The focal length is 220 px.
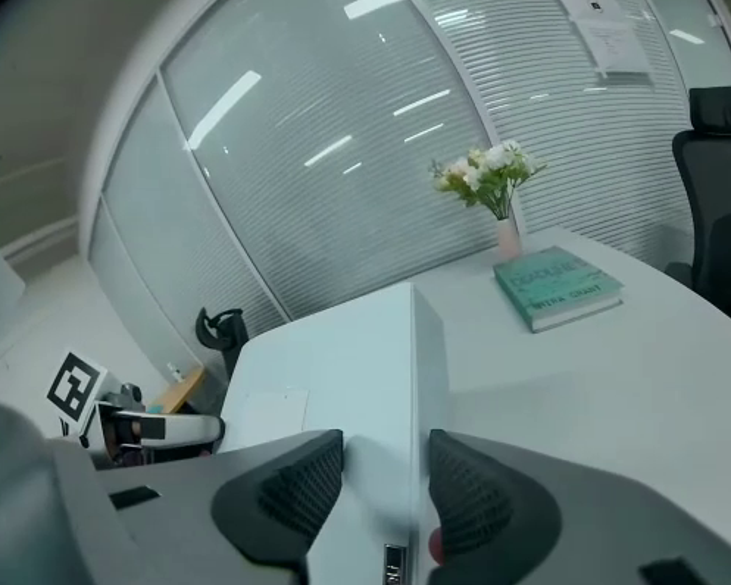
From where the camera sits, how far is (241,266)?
1.087 m

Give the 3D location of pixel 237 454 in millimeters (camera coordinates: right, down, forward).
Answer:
(-49, 58, 64)

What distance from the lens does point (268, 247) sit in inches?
39.64

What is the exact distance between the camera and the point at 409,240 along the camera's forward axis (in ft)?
2.790

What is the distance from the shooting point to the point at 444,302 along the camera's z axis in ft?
1.795

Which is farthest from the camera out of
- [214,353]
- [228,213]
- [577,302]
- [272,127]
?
[214,353]

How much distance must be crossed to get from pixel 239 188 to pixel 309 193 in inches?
14.17

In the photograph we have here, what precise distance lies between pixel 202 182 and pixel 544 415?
1425 mm

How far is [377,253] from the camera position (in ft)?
2.960

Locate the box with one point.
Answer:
(339, 354)

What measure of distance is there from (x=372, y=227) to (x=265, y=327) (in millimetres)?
830

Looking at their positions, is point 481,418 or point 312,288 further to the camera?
point 312,288

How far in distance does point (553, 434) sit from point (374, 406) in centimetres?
21.7

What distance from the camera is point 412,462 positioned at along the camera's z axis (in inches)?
3.36

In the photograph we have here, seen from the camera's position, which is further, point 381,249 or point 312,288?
point 312,288

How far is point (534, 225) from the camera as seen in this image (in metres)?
0.692

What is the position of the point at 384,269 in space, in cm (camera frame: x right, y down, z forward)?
(7.8, -9.5, 92.1)

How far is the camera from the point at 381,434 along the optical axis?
97 millimetres
